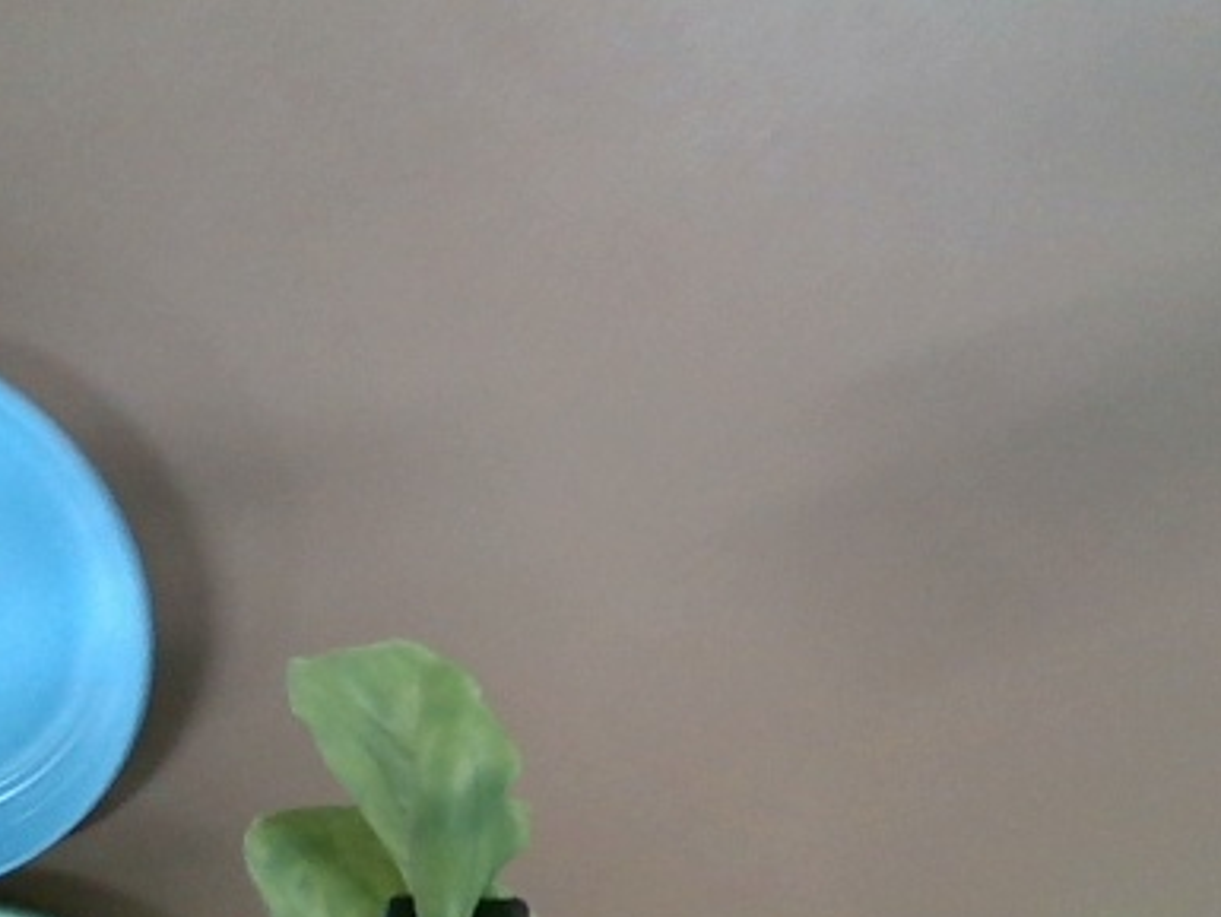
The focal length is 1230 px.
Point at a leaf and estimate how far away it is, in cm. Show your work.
Pixel: (398, 718)
Edge pixels: (369, 822), (511, 745)
Span in the image = √((511 − 369)² + (822 − 745)²) = 162 px
True span ≈ 2.2 cm
Depth = focal length × true span ÷ span in the image = 1230 × 2.2 ÷ 162 = 16.7 cm
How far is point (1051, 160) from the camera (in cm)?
39.4
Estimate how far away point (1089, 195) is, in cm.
39.8
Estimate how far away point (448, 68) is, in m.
0.38
